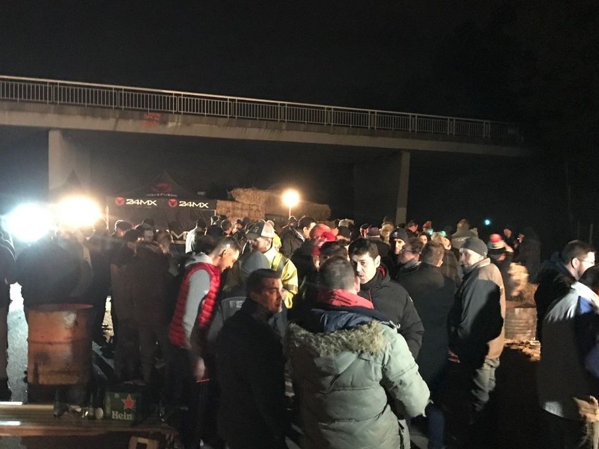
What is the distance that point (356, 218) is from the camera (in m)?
25.4

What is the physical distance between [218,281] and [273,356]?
1555 millimetres

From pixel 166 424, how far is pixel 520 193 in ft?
76.3

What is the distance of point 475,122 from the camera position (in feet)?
72.0

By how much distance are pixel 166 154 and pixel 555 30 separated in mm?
16194

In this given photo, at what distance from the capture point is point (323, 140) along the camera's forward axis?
20.0 meters

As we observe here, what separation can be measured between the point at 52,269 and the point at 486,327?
453cm

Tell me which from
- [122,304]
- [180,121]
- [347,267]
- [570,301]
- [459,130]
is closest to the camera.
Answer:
[347,267]

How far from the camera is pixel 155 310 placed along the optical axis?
5.44 m

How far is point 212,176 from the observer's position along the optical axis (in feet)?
80.6

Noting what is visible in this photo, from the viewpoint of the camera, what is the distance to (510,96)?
85.2 ft

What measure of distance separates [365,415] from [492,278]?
229 cm

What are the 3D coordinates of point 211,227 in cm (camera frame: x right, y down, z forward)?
(-116, 4, 703)

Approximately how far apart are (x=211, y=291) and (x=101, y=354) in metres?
3.99

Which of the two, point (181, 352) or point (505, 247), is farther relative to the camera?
point (505, 247)

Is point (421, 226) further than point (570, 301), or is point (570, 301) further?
point (421, 226)

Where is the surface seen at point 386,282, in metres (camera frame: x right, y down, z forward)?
(0.66, 0.44, 4.19)

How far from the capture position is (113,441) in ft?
14.9

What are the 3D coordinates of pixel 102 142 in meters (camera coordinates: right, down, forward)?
(-7.45, -3.12, 20.00)

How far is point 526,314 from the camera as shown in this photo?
600cm

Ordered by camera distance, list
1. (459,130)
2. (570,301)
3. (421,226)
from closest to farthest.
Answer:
(570,301), (459,130), (421,226)

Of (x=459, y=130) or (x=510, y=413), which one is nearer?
(x=510, y=413)

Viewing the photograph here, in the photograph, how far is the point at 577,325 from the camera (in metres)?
3.41
